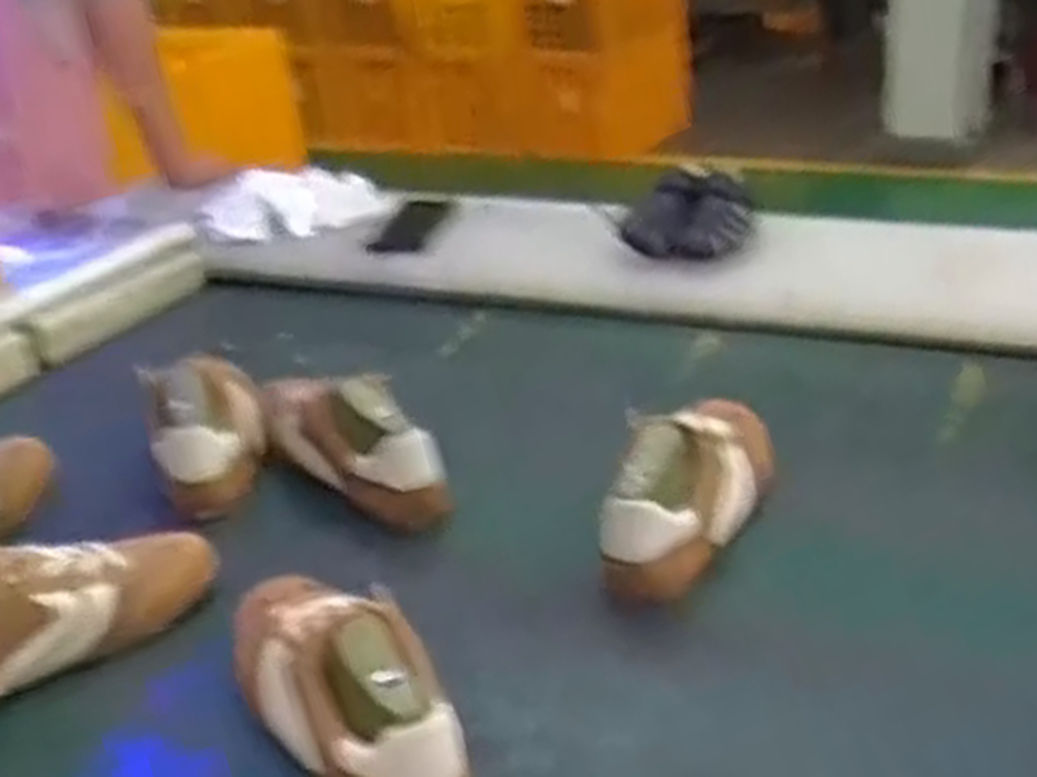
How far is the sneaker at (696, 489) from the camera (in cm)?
98.7
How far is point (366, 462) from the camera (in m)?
1.056
